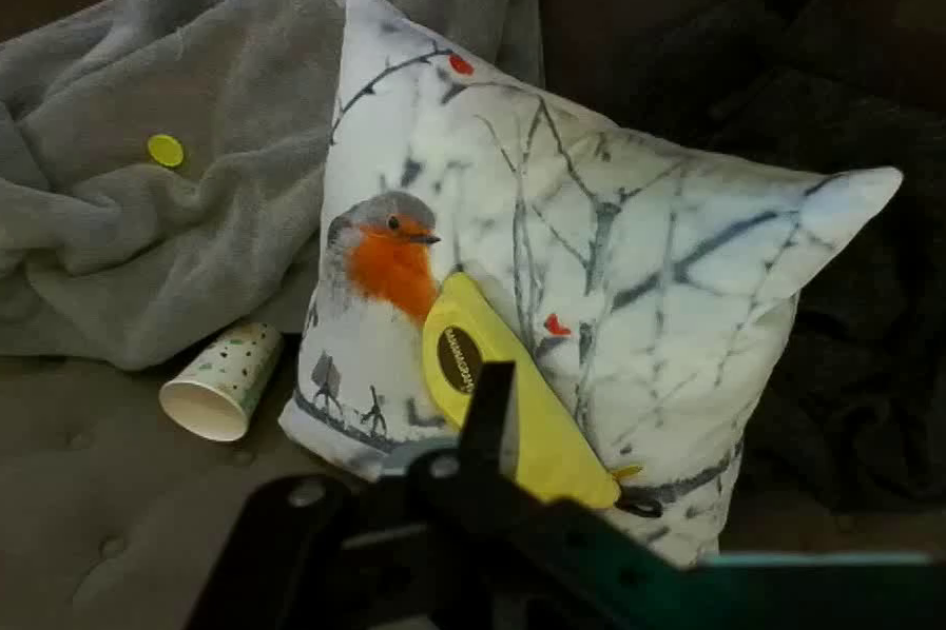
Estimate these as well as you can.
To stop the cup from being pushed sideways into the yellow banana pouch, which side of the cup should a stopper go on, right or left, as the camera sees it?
Right

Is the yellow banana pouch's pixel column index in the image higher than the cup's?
Yes

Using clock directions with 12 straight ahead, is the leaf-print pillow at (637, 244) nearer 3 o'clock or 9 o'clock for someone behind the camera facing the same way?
3 o'clock

